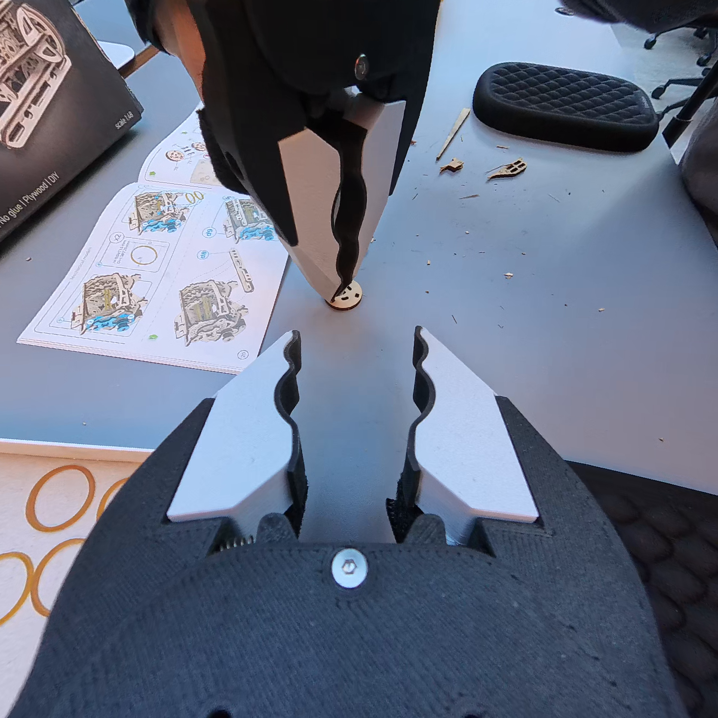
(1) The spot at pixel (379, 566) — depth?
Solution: roughly 5.0 cm
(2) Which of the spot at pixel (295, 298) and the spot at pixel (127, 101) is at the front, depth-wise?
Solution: the spot at pixel (295, 298)
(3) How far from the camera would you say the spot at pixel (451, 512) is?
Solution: roughly 6.5 cm
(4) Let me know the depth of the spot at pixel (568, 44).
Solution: roughly 42.5 cm
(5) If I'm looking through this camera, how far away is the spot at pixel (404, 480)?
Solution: roughly 7.9 cm
